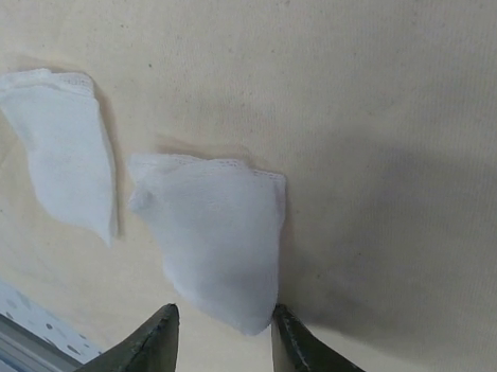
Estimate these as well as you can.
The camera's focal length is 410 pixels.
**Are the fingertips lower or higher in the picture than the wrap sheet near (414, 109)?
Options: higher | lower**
lower

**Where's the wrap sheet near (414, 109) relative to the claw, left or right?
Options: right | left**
right

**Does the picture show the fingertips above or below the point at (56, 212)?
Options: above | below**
below

